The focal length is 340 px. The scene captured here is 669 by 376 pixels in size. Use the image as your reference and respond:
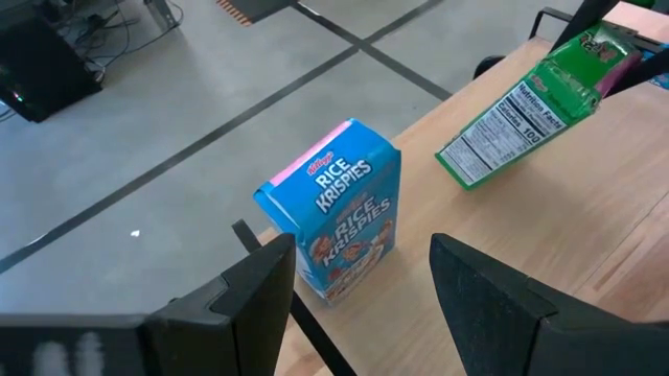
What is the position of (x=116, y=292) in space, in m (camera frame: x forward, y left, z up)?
(1.403, 0.921, -0.427)

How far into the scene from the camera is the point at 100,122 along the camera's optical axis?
204.5cm

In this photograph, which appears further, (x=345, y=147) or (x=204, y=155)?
(x=204, y=155)

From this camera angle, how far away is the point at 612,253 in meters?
0.252

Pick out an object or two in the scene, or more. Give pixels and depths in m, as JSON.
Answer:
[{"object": "blue cereal box", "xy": [330, 212], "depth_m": 0.166}]

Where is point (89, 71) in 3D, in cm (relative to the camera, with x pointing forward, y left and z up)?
(217.2, 160.4, 77.6)

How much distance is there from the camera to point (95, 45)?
2539 millimetres

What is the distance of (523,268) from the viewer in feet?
0.834

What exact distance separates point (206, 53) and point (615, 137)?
8.096ft

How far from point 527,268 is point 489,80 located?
0.214 m

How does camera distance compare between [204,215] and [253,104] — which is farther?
[253,104]

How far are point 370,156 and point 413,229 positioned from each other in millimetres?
130

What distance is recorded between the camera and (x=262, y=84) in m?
2.041

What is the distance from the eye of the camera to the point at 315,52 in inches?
84.32

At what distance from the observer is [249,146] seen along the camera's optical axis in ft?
5.798

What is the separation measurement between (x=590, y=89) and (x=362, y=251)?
15.9 cm

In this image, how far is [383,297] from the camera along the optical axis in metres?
0.256
